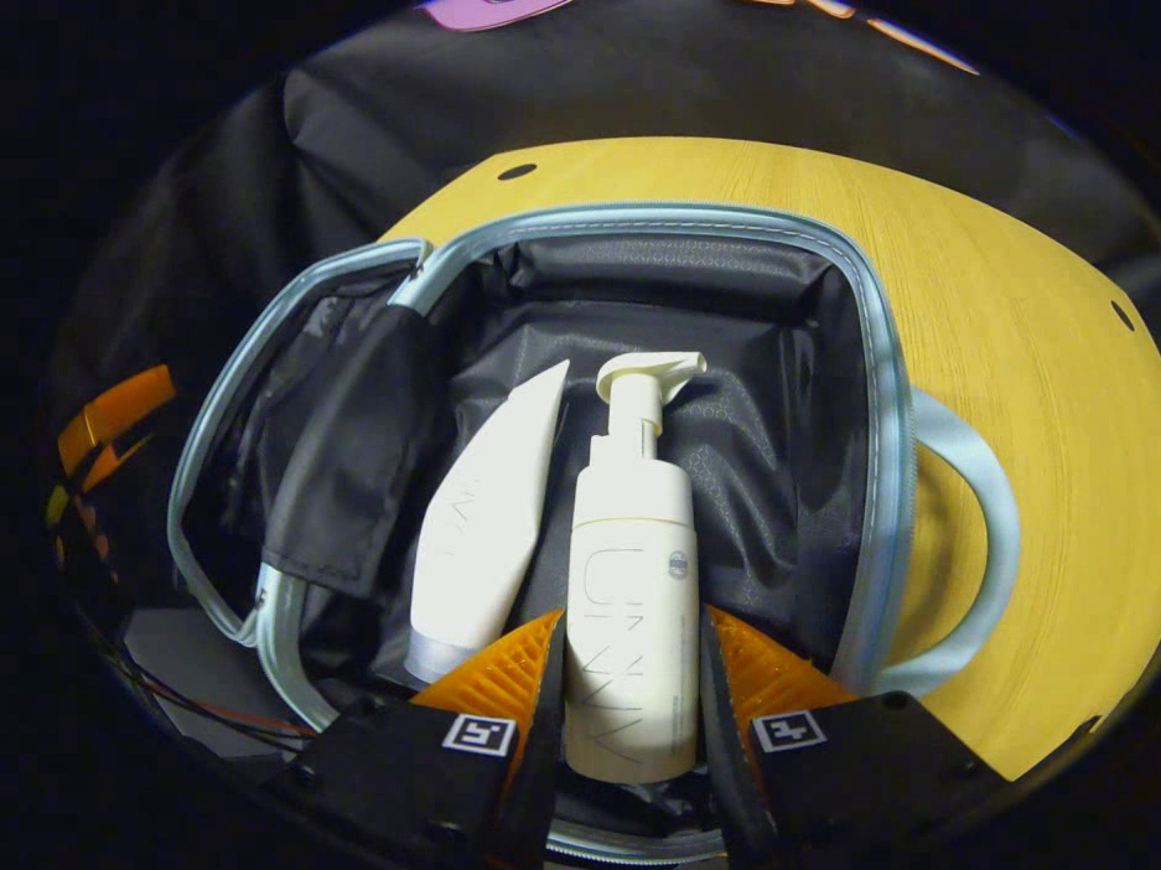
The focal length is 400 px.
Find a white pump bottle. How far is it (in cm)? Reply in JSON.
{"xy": [630, 565], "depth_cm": 11.9}
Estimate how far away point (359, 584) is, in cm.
13.8
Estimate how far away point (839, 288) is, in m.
0.149
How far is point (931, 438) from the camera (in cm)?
13.0
